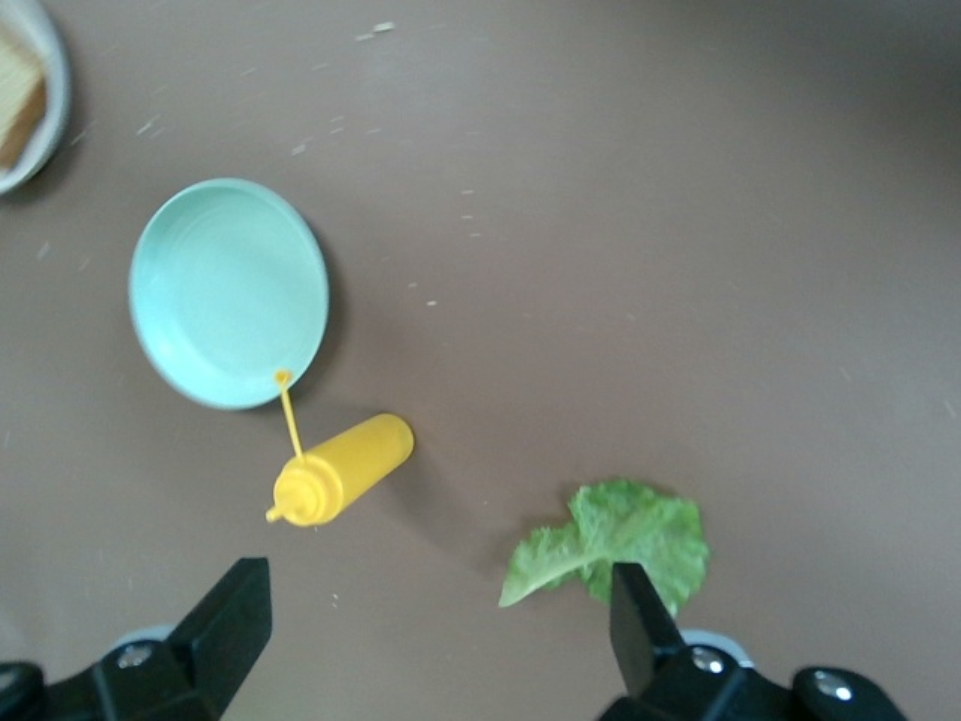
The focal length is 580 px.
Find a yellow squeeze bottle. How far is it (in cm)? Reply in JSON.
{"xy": [328, 476], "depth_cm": 37.6}
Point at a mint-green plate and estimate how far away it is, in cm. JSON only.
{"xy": [228, 274], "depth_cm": 52.7}
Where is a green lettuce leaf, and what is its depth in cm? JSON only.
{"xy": [625, 521], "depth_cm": 46.3}
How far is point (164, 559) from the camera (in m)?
0.592
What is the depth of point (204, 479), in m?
0.569
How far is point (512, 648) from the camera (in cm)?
51.2
